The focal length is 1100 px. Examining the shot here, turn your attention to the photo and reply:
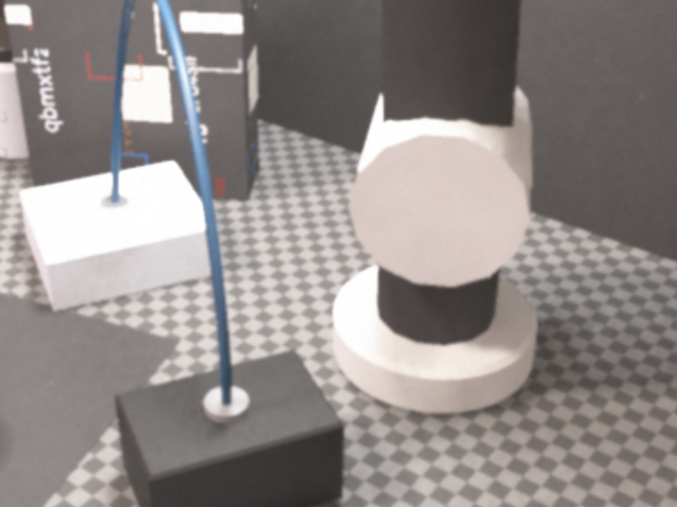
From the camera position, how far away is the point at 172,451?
579 mm

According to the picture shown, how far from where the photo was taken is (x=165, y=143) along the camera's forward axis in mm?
889

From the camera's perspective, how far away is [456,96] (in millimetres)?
603

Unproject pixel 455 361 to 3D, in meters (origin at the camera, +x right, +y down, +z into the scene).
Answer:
(0.072, 0.067, 0.685)

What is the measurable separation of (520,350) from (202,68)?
1.103ft

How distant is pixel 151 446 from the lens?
0.58m

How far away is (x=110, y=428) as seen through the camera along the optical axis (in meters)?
0.68

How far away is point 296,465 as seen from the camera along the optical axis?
1.975ft

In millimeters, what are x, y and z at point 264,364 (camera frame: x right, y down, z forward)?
(-43, 65, 641)

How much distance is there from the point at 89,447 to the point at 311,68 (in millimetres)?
437

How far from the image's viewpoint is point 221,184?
904mm

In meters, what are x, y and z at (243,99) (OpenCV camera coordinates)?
(-0.075, -0.121, 0.859)

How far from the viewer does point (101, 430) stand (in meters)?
0.68

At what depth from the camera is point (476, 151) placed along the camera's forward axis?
0.60m

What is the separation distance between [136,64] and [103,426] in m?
0.31

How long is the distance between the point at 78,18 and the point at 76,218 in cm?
16.1
